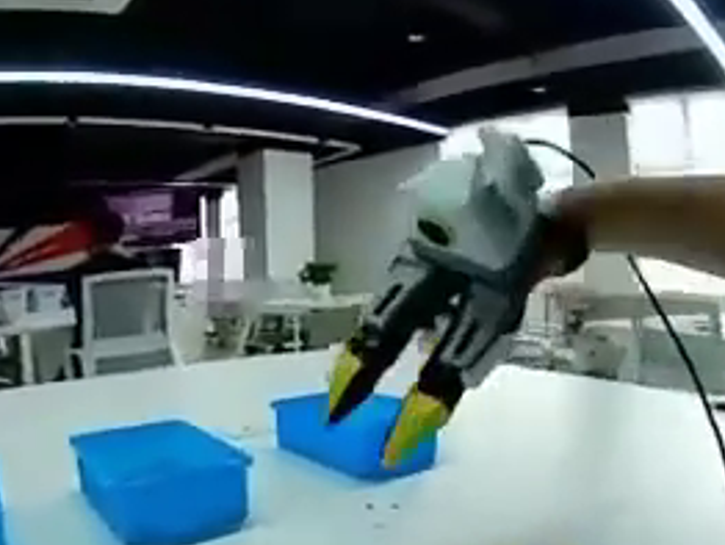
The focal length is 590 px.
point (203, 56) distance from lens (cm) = 373
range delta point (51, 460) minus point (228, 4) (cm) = -256
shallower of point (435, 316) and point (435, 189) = point (435, 189)
